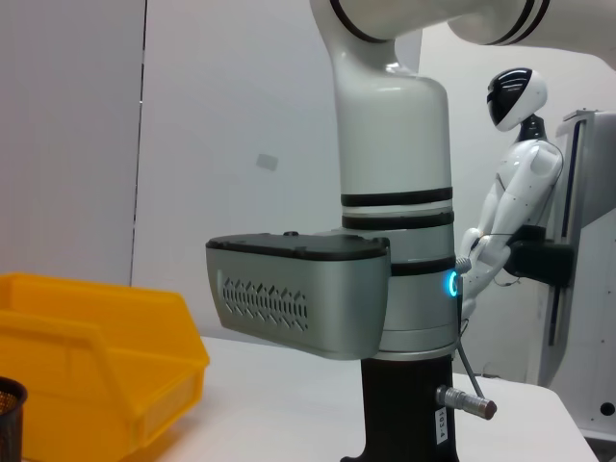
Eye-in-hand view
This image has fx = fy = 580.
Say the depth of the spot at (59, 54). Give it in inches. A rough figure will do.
27in
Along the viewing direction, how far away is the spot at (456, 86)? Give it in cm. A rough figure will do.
239cm
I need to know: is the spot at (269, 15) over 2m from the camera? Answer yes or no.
no
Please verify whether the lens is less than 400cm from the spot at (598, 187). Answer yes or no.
yes
